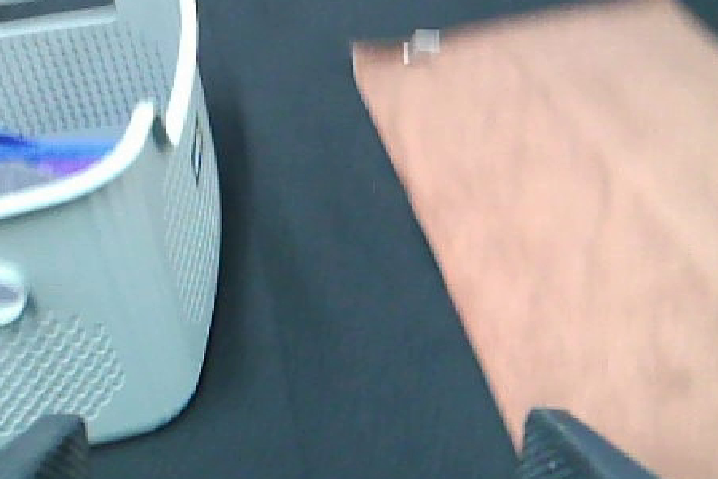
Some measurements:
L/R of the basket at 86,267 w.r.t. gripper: left
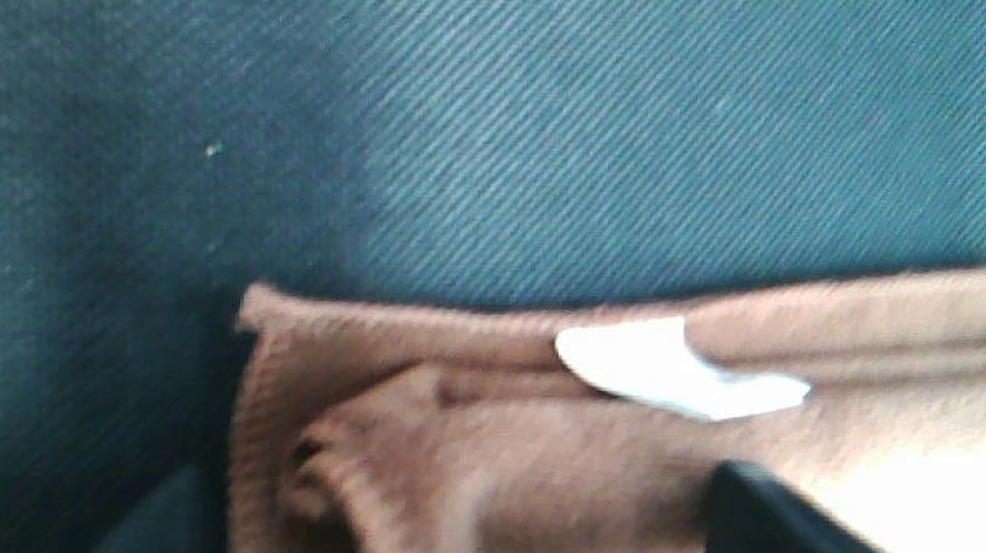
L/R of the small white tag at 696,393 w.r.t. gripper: right
